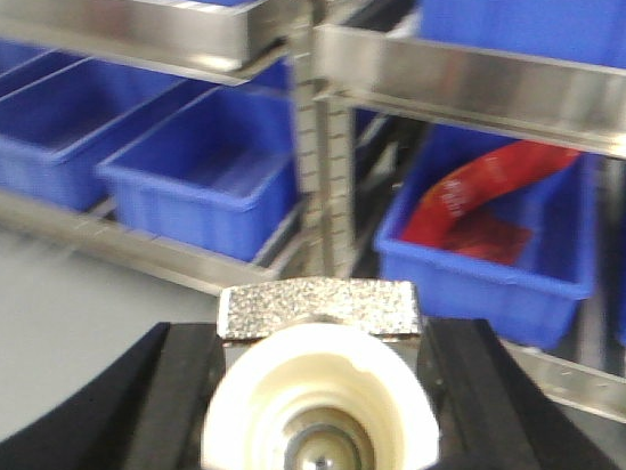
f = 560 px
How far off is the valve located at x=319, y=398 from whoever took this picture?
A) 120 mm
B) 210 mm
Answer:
A
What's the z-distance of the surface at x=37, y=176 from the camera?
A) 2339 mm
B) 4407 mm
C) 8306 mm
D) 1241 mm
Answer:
D
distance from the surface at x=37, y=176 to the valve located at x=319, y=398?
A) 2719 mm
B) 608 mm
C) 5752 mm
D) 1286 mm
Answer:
D
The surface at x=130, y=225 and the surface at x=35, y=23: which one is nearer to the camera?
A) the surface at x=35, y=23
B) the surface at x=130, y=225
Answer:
A
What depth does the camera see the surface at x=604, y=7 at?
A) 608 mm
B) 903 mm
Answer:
A
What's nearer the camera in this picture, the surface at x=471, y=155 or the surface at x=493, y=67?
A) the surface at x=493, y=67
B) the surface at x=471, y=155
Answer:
A
